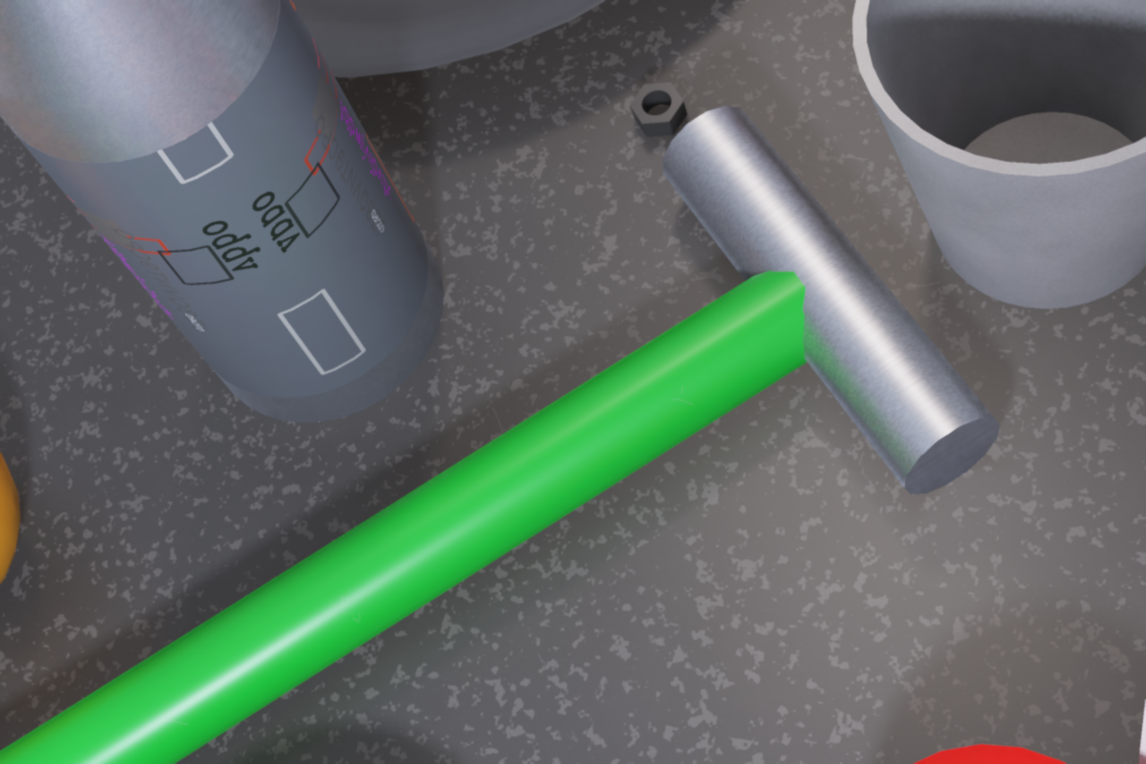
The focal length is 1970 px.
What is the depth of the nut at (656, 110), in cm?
55.2
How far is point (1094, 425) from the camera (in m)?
0.468
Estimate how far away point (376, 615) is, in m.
0.468
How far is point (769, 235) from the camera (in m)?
0.482
